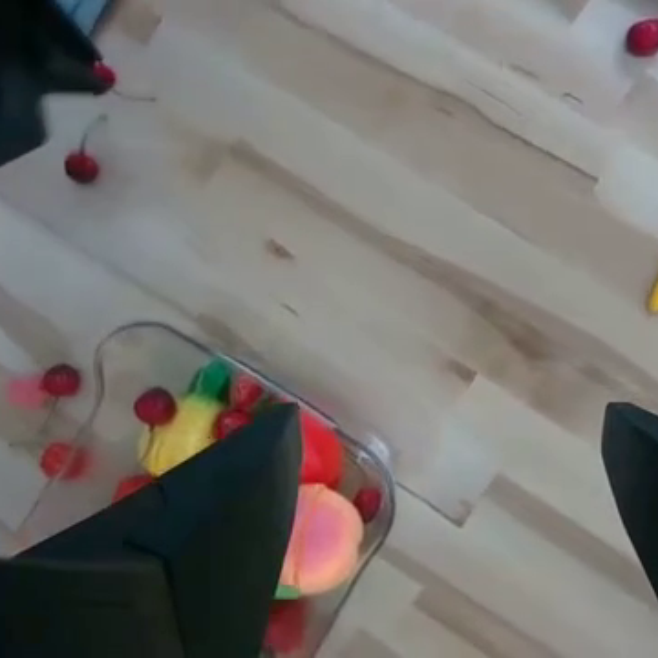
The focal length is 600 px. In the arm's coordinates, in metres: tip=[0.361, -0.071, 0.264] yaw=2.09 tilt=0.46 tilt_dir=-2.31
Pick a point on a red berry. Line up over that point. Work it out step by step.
Red berry: at (156, 401)
Spot straight below the gripper: (494, 390)
Offset right in the picture ≈ -0.192 m
Offset up in the picture ≈ -0.007 m
Picture right, in the arm's axes = (cos(yaw), sin(yaw)) = (cos(2.09), sin(2.09)) = (-0.496, 0.868)
Picture up, in the arm's axes = (-sin(yaw), cos(yaw)) = (-0.868, -0.496)
Move = offset right × picture right + offset up × picture up = -0.192 × (-0.496, 0.868) + (-0.007) × (-0.868, -0.496) = (0.101, -0.163) m
Goal = tip + move = (0.361, -0.071) + (0.101, -0.163) = (0.462, -0.234) m
Length of the move = √(0.101² + (-0.163)²) = 0.192 m
Lined up before the move (within 0.02 m)? 0.192 ≥ 0.02, so no
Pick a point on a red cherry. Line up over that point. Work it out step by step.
Red cherry: at (63, 457)
Spot straight below the gripper: (494, 390)
Offset right in the picture ≈ -0.281 m
Offset up in the picture ≈ -0.047 m
Picture right, in the arm's axes = (cos(yaw), sin(yaw)) = (cos(2.09), sin(2.09)) = (-0.496, 0.868)
Picture up, in the arm's axes = (-sin(yaw), cos(yaw)) = (-0.868, -0.496)
Move = offset right × picture right + offset up × picture up = -0.281 × (-0.496, 0.868) + (-0.047) × (-0.868, -0.496) = (0.180, -0.221) m
Goal = tip + move = (0.361, -0.071) + (0.180, -0.221) = (0.541, -0.292) m
Length of the move = √(0.180² + (-0.221)²) = 0.285 m
Lined up before the move (within 0.02 m)? 0.285 ≥ 0.02, so no
